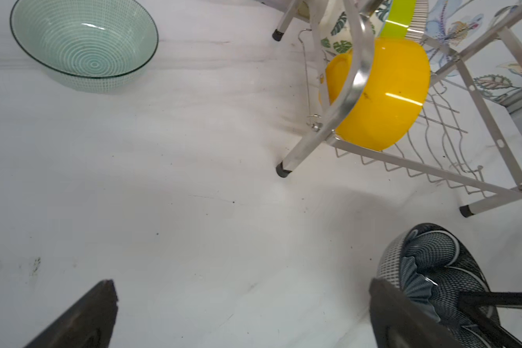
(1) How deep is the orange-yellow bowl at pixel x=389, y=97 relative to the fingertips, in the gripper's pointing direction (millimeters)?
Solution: 158 mm
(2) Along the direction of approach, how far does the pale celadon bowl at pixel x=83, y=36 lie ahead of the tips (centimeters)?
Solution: 23.0 cm
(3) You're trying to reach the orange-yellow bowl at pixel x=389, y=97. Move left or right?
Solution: Right
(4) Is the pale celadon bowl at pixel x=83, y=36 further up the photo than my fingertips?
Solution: Yes
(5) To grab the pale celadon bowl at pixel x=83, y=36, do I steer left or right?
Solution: Left
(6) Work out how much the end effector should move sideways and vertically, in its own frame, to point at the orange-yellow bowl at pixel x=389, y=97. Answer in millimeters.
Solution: Right 128 mm, up 21 mm
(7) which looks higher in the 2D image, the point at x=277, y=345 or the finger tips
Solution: The finger tips
